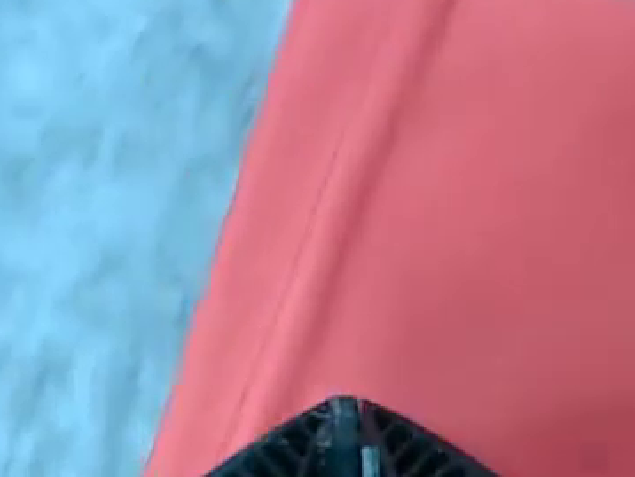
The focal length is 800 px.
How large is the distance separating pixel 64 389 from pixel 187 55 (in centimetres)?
5.6

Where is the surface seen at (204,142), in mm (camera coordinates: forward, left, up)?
(125, 17, 14)

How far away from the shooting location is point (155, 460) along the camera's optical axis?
5.33 inches

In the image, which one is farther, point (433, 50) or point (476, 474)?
point (433, 50)

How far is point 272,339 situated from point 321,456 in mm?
25

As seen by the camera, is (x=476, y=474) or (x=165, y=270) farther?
(x=165, y=270)

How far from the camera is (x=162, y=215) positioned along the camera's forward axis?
0.419ft

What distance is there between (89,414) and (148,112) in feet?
0.16

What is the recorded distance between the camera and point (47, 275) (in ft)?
0.43

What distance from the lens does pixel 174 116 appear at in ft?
0.41

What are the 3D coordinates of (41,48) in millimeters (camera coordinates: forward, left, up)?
(125, 40, 28)

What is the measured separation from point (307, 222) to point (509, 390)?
0.141 ft

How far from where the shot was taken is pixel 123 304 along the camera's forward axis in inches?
5.13

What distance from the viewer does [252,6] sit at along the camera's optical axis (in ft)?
0.40

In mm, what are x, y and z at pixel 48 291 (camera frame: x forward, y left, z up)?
(131, 42, -9)

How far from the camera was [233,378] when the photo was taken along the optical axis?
13.3 centimetres

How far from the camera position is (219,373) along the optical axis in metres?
0.13

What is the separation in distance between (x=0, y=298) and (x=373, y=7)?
0.240 ft

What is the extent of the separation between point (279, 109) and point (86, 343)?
4.8 cm

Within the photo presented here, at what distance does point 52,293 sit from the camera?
0.429 feet

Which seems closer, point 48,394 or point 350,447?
point 350,447
